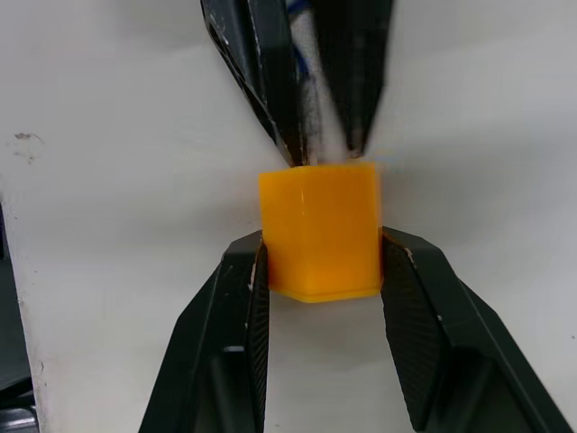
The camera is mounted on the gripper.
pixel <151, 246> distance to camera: 98 millimeters.
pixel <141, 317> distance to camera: 98 millimeters.
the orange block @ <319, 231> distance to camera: 80 millimeters.
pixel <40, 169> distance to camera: 99 millimeters.
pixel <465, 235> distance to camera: 100 millimeters.
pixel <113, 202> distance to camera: 99 millimeters.
